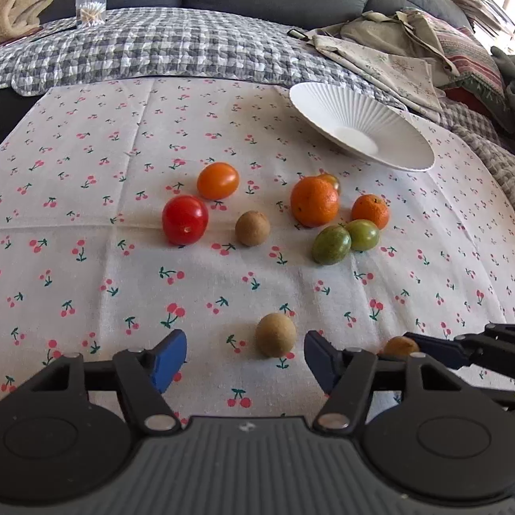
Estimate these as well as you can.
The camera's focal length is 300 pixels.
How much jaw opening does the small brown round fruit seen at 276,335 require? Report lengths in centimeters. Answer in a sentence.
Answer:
The real width of the small brown round fruit seen at 276,335 is roughly 2.7 centimeters.
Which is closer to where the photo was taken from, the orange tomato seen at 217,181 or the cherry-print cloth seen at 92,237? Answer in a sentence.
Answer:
Looking at the orange tomato seen at 217,181 and the cherry-print cloth seen at 92,237, the camera sits closer to the cherry-print cloth.
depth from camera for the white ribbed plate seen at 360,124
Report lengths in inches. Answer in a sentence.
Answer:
Relative to the camera, the white ribbed plate seen at 360,124 sits at a depth of 15.1 inches.
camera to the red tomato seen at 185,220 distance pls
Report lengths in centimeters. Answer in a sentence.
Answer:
The estimated depth of the red tomato seen at 185,220 from the camera is 20.2 centimeters.
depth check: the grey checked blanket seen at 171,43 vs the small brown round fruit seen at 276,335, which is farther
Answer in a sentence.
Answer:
Ranking the grey checked blanket seen at 171,43 and the small brown round fruit seen at 276,335 by depth, the farther comes out as the grey checked blanket.
